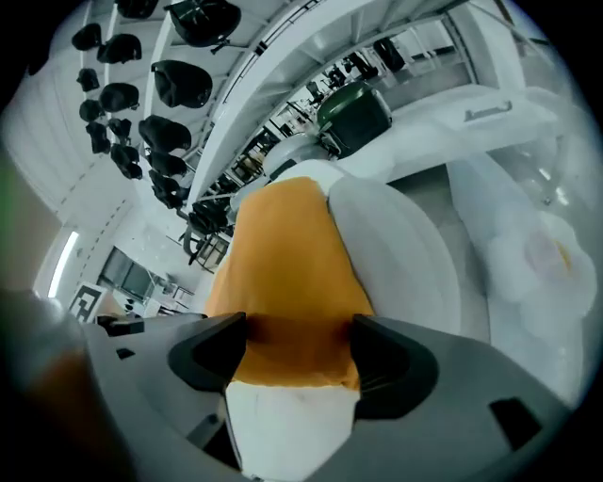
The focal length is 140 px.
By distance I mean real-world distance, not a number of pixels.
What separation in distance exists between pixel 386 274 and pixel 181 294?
3792 millimetres

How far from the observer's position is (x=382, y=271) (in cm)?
12.5

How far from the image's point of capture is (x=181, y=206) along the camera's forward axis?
0.870 metres

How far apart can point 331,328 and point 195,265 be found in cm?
381.1

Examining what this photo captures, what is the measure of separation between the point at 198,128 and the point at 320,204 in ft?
4.387

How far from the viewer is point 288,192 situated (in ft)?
0.713

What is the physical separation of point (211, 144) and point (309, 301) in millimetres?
620

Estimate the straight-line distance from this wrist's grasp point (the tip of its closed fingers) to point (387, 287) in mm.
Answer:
92

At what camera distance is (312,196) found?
0.216 meters

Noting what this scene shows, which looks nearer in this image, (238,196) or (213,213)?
(213,213)

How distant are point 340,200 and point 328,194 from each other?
53 mm

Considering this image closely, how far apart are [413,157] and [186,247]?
71.68 inches

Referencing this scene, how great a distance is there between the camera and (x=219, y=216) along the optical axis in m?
0.843

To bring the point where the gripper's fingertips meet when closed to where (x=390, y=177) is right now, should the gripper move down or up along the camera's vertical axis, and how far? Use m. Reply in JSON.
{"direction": "up", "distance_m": 0.254}

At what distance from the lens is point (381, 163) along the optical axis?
395mm

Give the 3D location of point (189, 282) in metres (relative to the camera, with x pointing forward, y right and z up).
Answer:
(2.777, -2.490, -0.916)

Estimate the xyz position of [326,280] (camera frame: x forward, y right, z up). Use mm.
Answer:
(118, 25, -32)

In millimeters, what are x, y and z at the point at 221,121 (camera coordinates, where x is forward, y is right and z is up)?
(344, -244, 392)

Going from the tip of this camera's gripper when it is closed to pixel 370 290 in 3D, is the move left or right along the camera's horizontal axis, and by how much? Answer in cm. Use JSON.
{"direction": "right", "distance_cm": 7.7}

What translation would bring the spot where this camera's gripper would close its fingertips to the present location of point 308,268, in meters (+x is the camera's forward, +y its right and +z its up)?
(0.019, 0.017, 0.030)

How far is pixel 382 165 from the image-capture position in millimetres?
383

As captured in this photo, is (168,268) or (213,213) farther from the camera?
(168,268)

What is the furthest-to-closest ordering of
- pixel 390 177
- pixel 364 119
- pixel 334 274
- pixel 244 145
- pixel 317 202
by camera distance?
pixel 244 145 > pixel 364 119 > pixel 390 177 > pixel 317 202 > pixel 334 274

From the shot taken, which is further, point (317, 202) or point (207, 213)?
point (207, 213)

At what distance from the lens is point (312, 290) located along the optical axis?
112 millimetres

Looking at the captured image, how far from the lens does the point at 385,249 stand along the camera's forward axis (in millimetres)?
132

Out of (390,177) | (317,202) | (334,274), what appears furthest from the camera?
(390,177)
